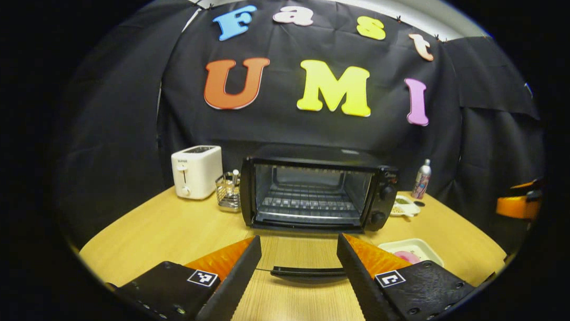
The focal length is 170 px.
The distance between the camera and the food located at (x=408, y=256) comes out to 22.6 centimeters.
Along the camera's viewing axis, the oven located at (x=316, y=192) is 49.4 centimeters out.
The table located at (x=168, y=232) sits 29.6 centimeters from the camera.
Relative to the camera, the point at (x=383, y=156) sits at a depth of 67.7 centimeters.
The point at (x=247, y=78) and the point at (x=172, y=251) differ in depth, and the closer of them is the point at (x=172, y=251).
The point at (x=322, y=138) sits 68.8 centimeters from the camera.
